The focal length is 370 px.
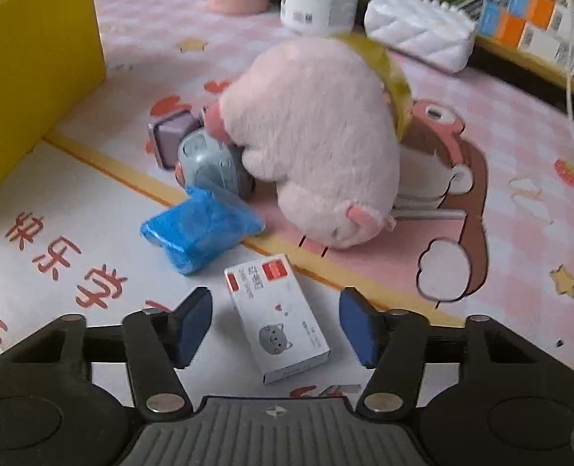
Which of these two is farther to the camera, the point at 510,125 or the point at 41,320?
the point at 510,125

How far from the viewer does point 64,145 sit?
0.24 metres

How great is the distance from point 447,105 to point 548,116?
15.7 cm

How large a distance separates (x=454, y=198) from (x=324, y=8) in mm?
263

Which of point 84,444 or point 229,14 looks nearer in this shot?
point 84,444

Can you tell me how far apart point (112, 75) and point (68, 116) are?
7.2 centimetres

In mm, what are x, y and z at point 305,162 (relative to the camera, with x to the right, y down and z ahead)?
(8, -31, 163)

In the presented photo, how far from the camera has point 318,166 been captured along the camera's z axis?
162 millimetres

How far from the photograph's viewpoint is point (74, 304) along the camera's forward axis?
167mm

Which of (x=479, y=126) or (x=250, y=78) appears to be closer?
(x=250, y=78)

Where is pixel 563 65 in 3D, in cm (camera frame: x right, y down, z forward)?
(35.7, -20.3, 33.8)

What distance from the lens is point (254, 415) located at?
56mm

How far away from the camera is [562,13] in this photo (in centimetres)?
29.5

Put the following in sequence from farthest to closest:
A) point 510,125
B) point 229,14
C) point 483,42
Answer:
point 229,14, point 483,42, point 510,125

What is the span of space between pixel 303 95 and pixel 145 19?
1.295 ft

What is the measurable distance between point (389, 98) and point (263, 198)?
94mm

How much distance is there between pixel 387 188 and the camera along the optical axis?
17.0cm

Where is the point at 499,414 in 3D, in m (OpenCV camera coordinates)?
(0.037, 0.032, 0.051)

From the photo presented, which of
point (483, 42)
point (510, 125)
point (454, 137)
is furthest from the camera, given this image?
point (483, 42)

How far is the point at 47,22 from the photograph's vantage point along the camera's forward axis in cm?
20.4

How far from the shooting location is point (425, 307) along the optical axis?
0.18m

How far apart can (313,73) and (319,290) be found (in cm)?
10.4

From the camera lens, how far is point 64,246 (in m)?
0.19
